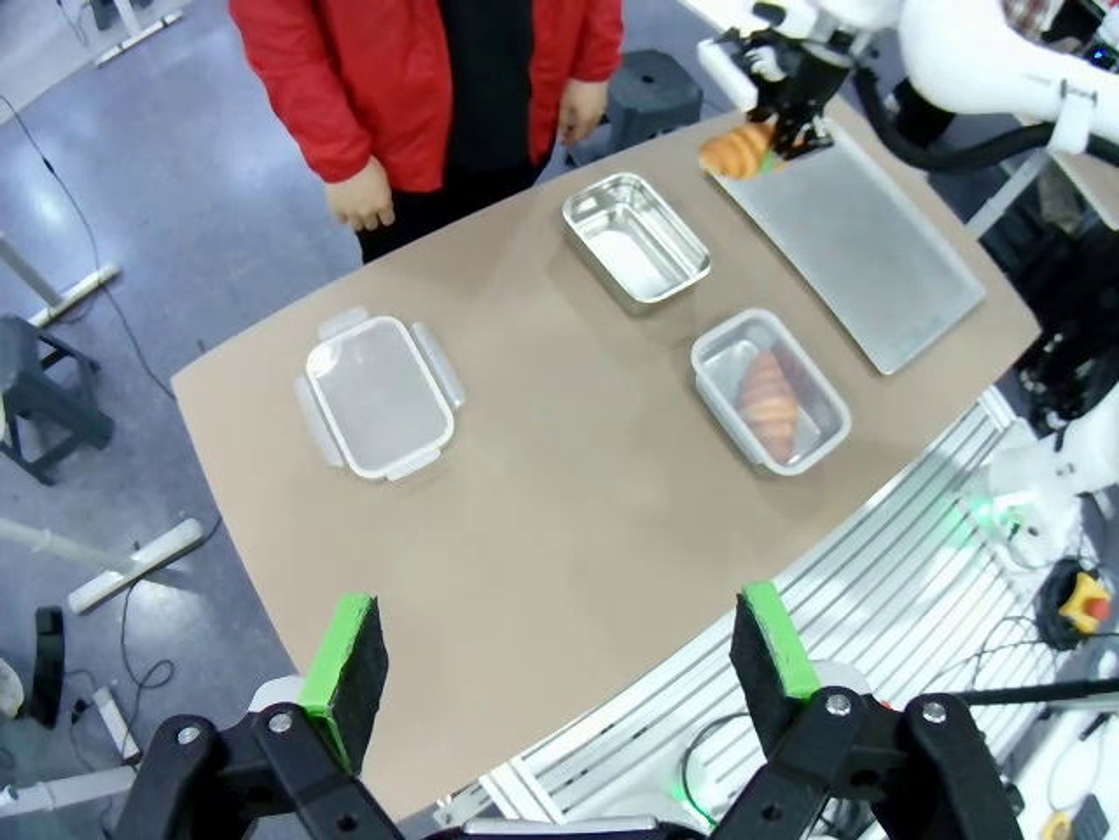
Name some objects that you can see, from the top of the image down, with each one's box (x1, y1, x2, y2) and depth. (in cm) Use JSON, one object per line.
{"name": "gray plastic stool", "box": [607, 49, 703, 154], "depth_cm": 157.8}
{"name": "gray rectangular tray", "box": [715, 126, 986, 374], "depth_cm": 87.1}
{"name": "silver metal container", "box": [563, 173, 710, 315], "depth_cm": 82.1}
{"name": "silver metal container", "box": [692, 308, 851, 476], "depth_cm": 77.1}
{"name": "gray plastic stool", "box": [0, 315, 114, 485], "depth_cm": 121.8}
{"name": "clear plastic lid", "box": [306, 317, 455, 480], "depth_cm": 72.2}

